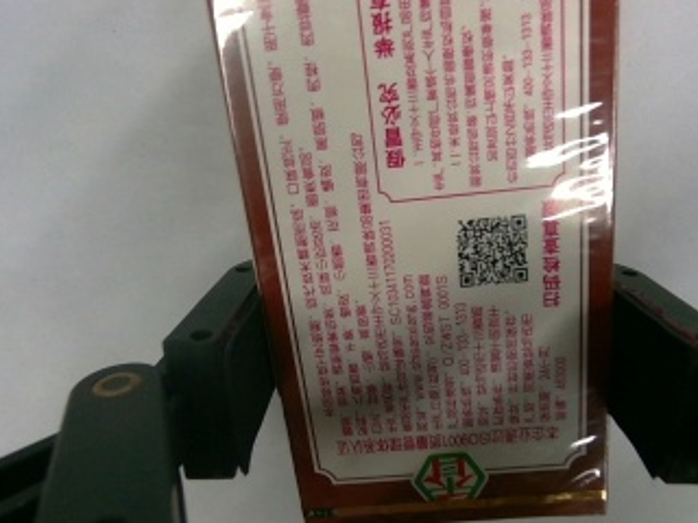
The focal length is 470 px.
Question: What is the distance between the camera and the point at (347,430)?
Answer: 7.8 centimeters.

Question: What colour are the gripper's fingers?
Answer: The gripper's fingers are black.

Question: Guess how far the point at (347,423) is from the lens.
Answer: 7.8 centimeters.

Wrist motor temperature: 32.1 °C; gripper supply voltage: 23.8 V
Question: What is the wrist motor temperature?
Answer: 32.1 °C

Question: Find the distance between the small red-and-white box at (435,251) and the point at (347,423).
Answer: 3.2 centimeters.

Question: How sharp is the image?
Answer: Slightly blurry and grainy

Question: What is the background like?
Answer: A plain, pale grey surface

